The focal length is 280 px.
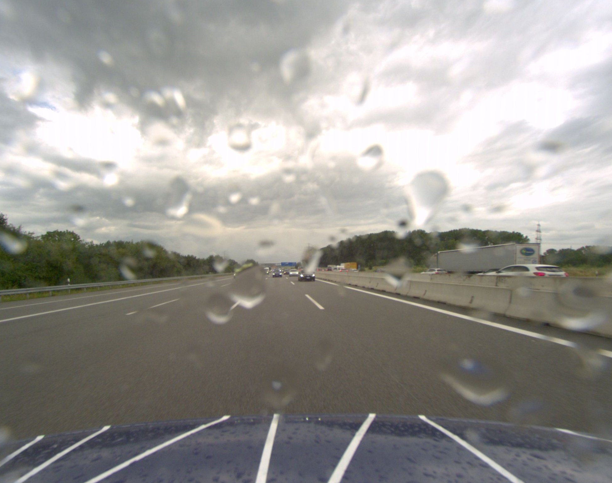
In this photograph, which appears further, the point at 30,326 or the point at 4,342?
the point at 30,326

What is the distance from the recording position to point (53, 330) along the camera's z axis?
751 centimetres

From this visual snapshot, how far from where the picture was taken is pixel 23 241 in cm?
2841

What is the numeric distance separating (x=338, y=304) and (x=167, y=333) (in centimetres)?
758

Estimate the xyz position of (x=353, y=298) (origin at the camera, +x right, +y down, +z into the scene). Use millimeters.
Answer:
(2372, 3015, 14894)

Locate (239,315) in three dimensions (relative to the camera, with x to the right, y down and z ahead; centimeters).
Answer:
(-247, 270, 983)

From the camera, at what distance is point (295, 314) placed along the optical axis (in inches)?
400

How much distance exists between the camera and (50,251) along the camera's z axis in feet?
100

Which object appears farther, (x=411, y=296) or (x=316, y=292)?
(x=316, y=292)

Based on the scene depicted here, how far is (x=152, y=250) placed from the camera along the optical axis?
55.1m

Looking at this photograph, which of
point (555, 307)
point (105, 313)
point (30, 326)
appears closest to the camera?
point (555, 307)

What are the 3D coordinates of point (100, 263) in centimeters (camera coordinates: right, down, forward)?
(-3578, 368, 4524)

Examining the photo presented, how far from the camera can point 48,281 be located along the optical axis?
96.9ft

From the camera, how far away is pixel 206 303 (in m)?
13.6

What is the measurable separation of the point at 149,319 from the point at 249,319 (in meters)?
3.69

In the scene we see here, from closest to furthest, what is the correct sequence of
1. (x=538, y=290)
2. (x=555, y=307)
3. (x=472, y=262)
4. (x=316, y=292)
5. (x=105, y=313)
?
(x=555, y=307)
(x=105, y=313)
(x=538, y=290)
(x=316, y=292)
(x=472, y=262)

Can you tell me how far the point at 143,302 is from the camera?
47.6 ft

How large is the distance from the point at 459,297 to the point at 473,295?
28.3 inches

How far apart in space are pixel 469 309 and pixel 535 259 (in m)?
27.2

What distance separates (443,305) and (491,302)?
2296mm

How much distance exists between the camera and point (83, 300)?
16271 mm

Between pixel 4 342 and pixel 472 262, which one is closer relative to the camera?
pixel 4 342

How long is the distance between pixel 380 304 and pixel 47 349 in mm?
11378
